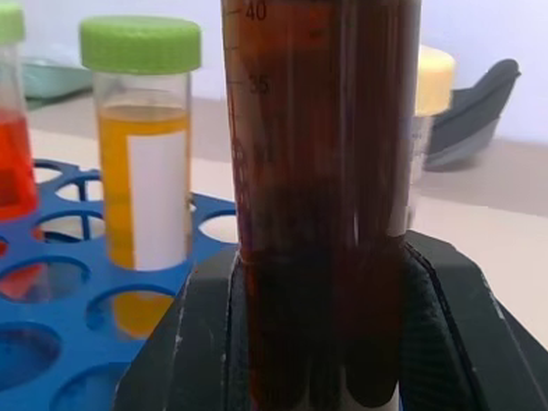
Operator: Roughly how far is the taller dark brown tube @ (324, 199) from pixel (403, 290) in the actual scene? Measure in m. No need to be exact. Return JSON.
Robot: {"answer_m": 0.02}
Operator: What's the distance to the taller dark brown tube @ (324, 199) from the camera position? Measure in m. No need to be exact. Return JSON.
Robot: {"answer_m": 0.07}
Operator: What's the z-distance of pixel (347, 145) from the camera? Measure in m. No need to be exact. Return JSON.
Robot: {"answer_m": 0.07}
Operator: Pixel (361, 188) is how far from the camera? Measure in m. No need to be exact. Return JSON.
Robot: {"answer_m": 0.07}
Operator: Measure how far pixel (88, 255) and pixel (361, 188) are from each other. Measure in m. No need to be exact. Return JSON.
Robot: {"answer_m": 0.13}
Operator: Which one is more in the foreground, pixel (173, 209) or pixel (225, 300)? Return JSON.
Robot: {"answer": "pixel (225, 300)"}
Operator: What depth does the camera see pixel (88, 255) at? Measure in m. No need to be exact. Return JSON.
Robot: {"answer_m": 0.18}
